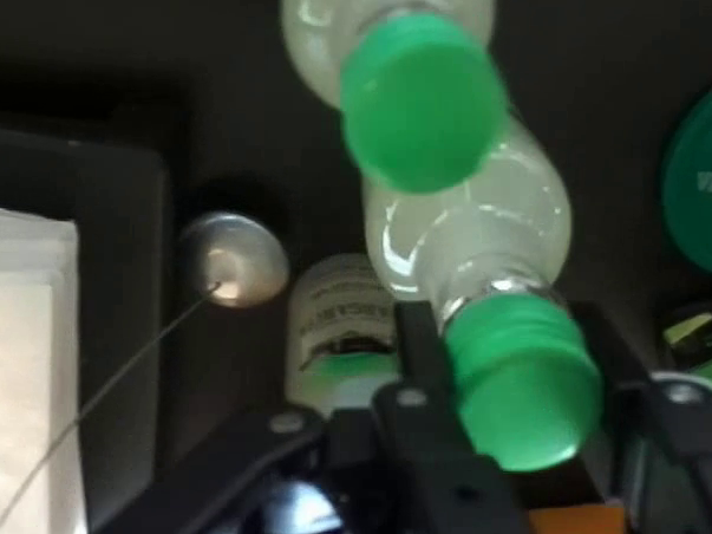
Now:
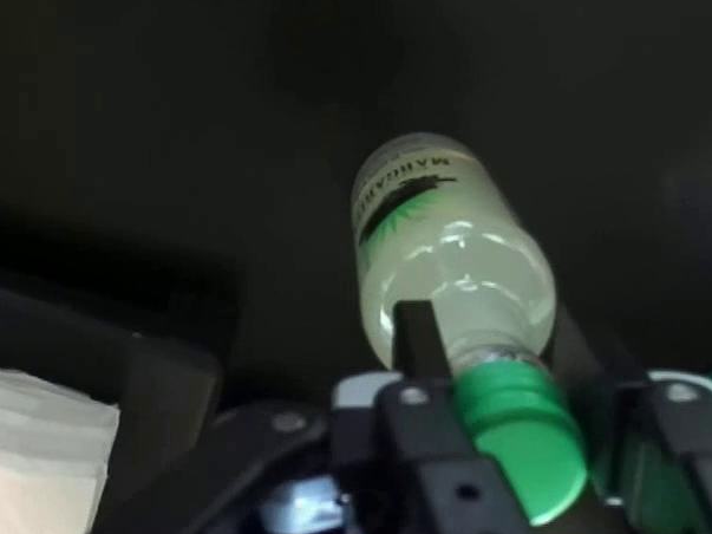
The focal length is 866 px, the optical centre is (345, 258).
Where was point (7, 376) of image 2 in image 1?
out of view
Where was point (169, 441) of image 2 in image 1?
[133, 250]
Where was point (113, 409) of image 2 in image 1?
[69, 224]
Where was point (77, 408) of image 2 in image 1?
[31, 227]
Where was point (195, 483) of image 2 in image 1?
on the gripper
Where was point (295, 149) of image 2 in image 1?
out of view
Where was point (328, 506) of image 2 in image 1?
moved
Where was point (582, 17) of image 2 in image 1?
out of view
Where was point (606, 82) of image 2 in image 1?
out of view
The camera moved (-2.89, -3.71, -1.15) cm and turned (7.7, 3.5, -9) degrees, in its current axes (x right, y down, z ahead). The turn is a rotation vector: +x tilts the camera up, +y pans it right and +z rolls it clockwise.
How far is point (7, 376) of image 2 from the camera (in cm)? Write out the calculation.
Match in image 1: out of view, so can't triangulate
Depth by eye: about 27.3 cm
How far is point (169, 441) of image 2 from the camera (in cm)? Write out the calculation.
Match in image 1: (133, 250)
Lens distortion: small
With the camera's turn undone = (133, 250) rotated by (-7.7, -3.5, 9) degrees = (70, 329)
Disparity in y = 329 - 441 = -112 px
Pixels from centre = 329 - 258 = 71 px
Depth = (focal length * move down - pixels from centre * move ahead) / disparity = (866 * (-3.71) - 71 * (-1.15)) / (-112) = (-3212.86 - (-81.65)) / (-112) = -3131.21 / (-112) = 28.0 cm
